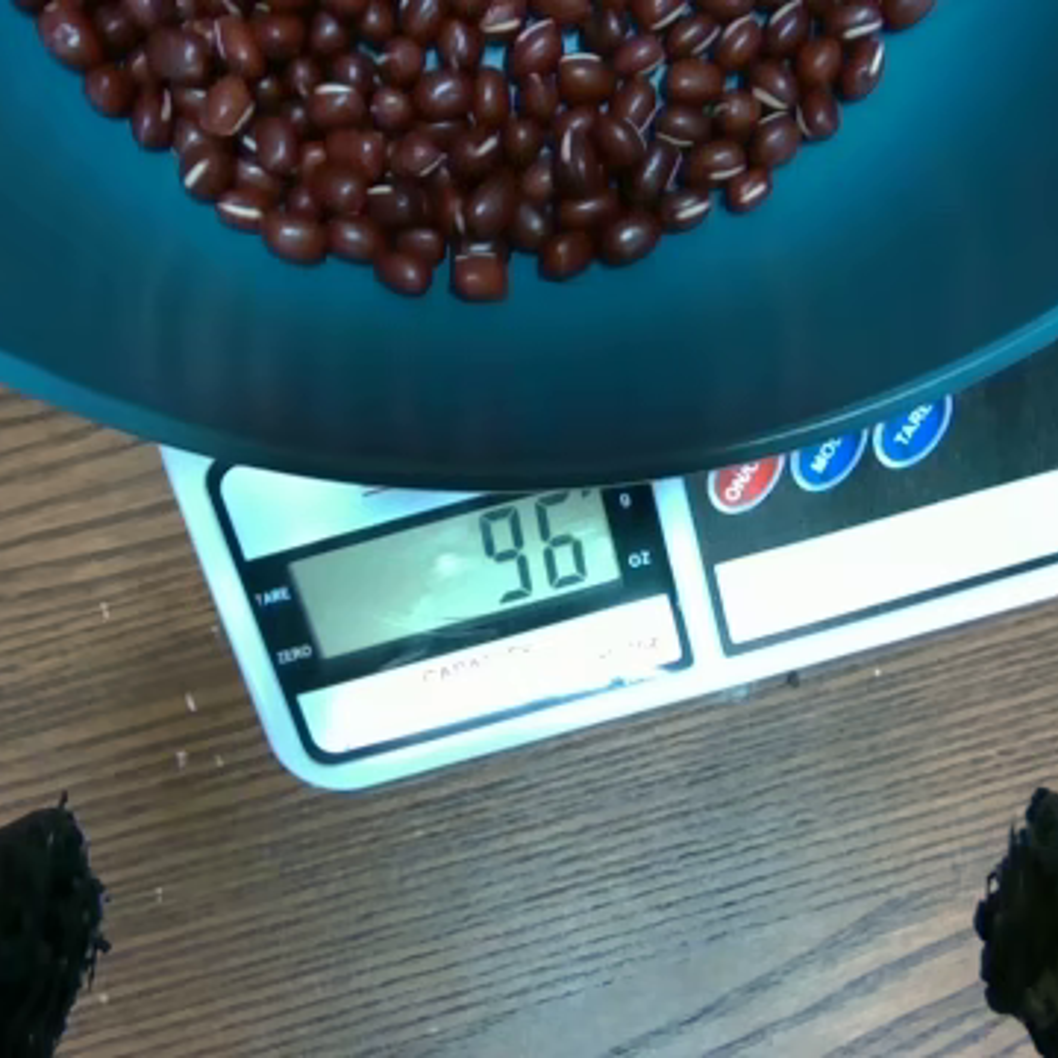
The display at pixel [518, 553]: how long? 52 mm
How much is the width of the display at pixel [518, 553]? 17 mm
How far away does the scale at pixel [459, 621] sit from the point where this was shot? 160 mm
